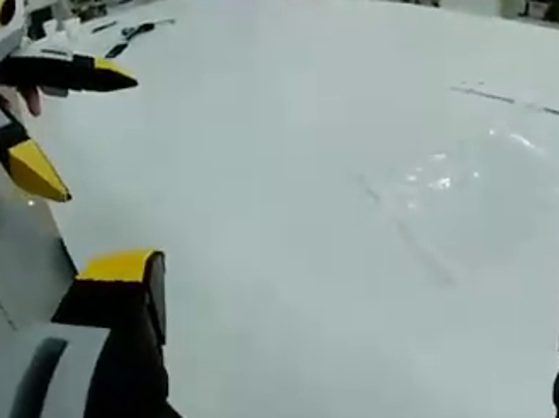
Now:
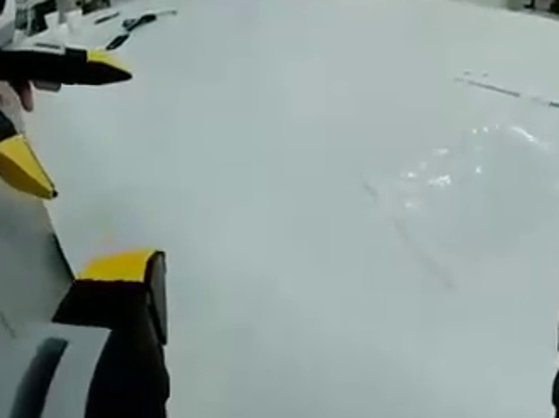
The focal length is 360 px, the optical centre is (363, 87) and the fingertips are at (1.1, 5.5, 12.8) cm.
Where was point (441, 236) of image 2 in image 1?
[441, 237]
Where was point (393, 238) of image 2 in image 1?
[394, 240]
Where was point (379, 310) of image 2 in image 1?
[384, 308]
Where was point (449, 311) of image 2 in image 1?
[451, 310]
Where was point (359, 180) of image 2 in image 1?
[357, 185]
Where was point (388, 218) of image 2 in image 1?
[389, 219]
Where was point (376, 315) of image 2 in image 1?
[380, 313]
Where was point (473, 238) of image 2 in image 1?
[472, 239]
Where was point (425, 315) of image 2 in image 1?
[428, 313]
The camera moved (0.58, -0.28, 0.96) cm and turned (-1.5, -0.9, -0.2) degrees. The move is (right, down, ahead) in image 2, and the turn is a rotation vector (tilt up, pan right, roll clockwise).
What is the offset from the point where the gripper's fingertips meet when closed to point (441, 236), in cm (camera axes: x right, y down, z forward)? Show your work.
Match in image 1: (441, 237)
Lens distortion: too large to triangulate
Depth ~ 28.7 cm
Right of the camera ~ 6.7 cm
Down from the camera ~ 12.8 cm
From the fingertips = (right, down, depth) - fingertips = (6.7, 12.8, 28.7) - (1.1, 5.5, 12.8) = (5.6, 7.3, 15.9) cm
Would closing now pinch that exact spot? no
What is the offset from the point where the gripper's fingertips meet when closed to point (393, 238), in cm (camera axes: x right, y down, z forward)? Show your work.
Match in image 1: (394, 240)
Lens distortion: small
Corrected for the turn = (394, 240) rotated by (1.5, 0.9, 0.2) degrees = (399, 229)
Parallax in y = 229 - 238 = -9 px, too small to triangulate
Depth ~ 28.7 cm
Right of the camera ~ 2.6 cm
Down from the camera ~ 12.9 cm
From the fingertips = (right, down, depth) - fingertips = (2.6, 12.9, 28.7) - (1.1, 5.5, 12.8) = (1.5, 7.4, 15.9) cm
Would closing now pinch that exact spot? no
